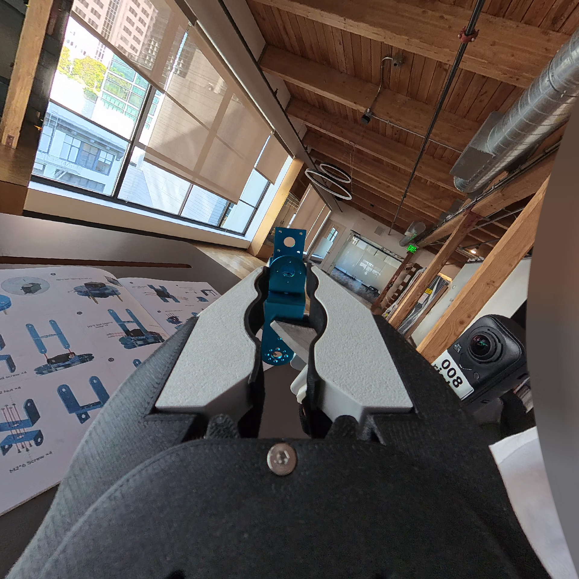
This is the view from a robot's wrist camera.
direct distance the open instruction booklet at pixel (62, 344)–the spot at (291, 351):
0.25 m.
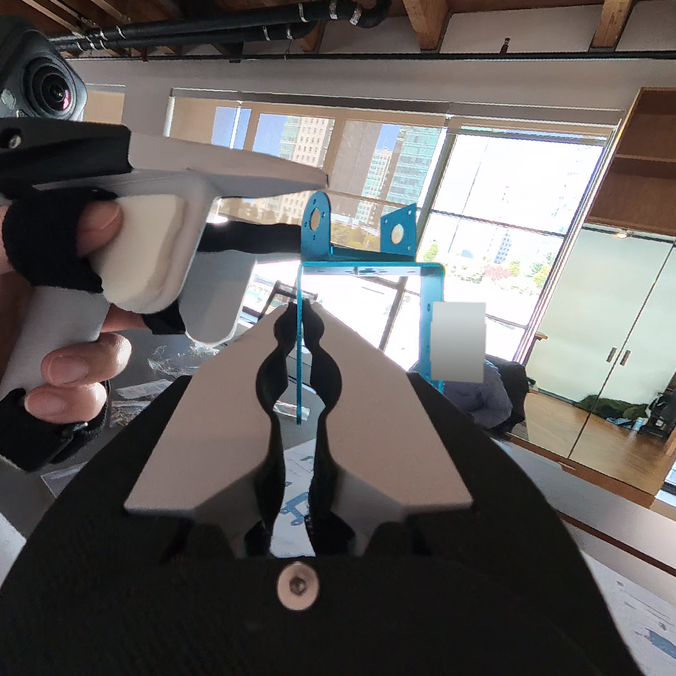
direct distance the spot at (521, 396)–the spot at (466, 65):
2.70 m.
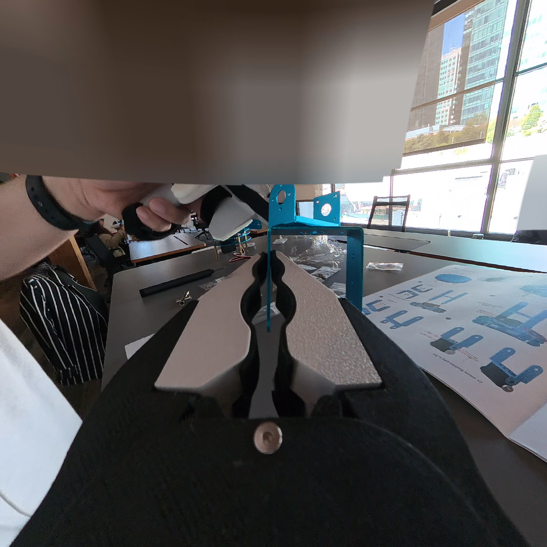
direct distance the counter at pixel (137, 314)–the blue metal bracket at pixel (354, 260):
0.40 m.
